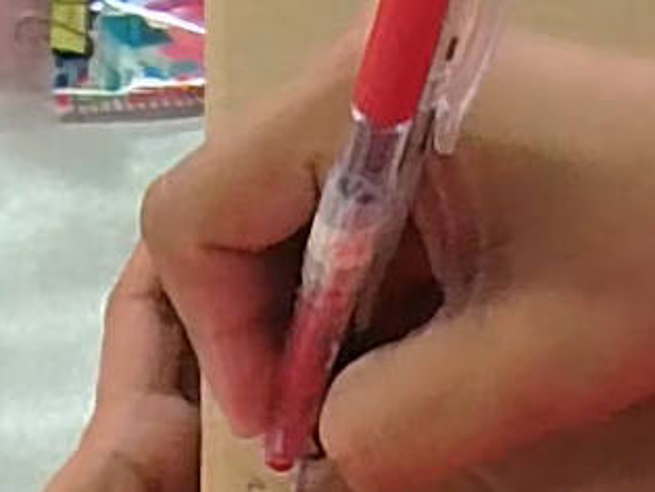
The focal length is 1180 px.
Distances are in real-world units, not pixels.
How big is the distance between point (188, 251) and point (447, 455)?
0.174ft

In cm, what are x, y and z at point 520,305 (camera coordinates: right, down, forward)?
(3.0, 0.9, 18.5)

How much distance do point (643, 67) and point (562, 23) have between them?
0.082m

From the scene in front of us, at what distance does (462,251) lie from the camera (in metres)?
0.193

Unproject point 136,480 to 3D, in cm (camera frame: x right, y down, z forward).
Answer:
(-4.3, 5.3, 27.0)

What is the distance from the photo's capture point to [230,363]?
0.207 m

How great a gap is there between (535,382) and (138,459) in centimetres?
11.8

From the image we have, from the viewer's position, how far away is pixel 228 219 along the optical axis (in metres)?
0.193

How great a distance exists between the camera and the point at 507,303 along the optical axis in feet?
0.612

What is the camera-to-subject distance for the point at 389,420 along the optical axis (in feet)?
0.623

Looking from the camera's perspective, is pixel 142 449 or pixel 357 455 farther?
pixel 142 449

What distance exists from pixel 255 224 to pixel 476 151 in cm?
3.8

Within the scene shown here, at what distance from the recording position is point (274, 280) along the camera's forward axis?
0.200m

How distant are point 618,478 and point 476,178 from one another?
8.5cm

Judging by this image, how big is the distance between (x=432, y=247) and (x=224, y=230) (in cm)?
3.5

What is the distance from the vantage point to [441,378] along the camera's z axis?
0.187 metres

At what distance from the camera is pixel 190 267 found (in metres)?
0.195

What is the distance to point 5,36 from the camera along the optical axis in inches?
25.33

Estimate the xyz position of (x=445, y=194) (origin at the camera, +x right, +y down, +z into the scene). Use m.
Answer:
(0.019, -0.008, 0.192)
